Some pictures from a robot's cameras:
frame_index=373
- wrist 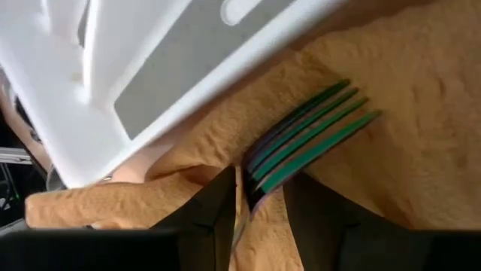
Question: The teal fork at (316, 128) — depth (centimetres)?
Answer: 9.2

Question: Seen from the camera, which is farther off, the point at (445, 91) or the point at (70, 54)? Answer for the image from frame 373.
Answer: point at (70, 54)

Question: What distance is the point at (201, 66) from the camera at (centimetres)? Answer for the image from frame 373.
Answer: 12.6

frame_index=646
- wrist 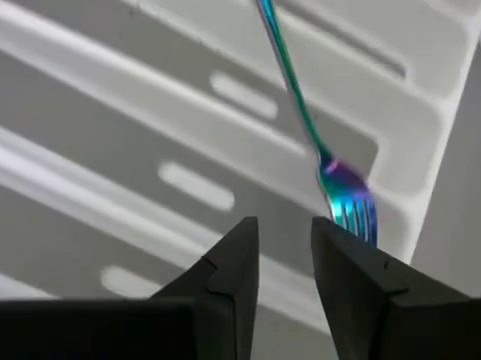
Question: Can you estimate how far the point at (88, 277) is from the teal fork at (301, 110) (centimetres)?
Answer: 15.5

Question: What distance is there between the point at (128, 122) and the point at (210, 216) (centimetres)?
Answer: 7.1

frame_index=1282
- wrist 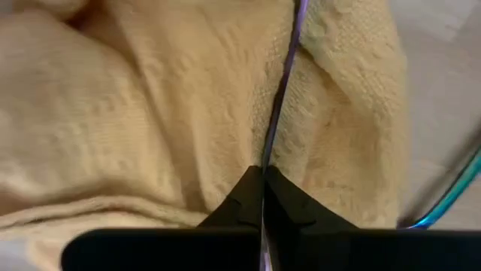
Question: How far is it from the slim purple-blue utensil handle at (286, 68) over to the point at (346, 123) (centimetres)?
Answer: 4.0

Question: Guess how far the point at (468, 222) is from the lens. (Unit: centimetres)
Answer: 15.5

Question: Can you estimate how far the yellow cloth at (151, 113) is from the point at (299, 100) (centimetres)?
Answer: 7.0

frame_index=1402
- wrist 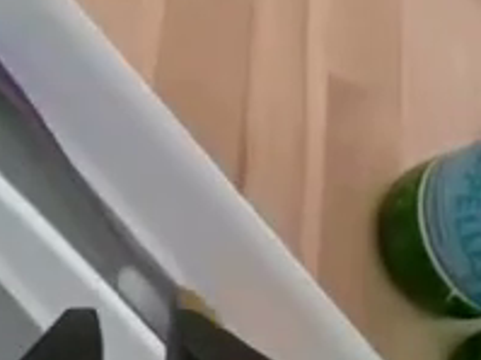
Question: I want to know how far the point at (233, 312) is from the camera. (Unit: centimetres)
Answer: 34.3

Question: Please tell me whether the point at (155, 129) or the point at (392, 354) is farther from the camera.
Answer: point at (392, 354)

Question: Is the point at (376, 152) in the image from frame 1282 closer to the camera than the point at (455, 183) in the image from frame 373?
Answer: No.

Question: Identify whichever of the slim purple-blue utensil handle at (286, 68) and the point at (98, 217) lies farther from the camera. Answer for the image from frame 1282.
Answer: point at (98, 217)

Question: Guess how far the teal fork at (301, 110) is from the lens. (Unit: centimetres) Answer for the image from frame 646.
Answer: 20.7

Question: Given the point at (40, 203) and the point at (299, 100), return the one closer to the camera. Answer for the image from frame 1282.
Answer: point at (299, 100)

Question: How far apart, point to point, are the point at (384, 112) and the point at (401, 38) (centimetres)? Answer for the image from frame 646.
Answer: 5.9

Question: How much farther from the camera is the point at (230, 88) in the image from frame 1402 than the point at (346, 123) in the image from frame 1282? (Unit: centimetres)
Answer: 28.9

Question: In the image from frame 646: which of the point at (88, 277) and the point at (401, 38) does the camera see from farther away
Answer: point at (401, 38)

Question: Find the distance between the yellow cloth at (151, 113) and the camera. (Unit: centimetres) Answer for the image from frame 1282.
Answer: 11.8

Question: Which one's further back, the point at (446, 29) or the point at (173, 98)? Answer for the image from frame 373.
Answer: point at (173, 98)

